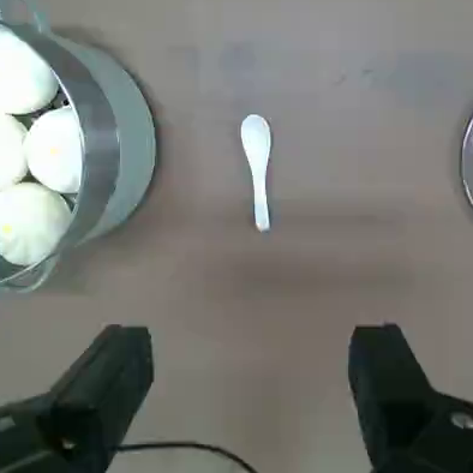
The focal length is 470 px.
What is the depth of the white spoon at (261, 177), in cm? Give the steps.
Physical span ≈ 14.5 cm
Edge pixels: (253, 114), (269, 227)
Apparent span = √((269 − 253)² + (227 − 114)²) = 114 px
Depth = focal length × physical span / apparent span = 470 × 14.5 / 114 = 59.8 cm
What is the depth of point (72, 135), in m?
0.416
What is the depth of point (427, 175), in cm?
58.8
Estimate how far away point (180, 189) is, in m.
0.599
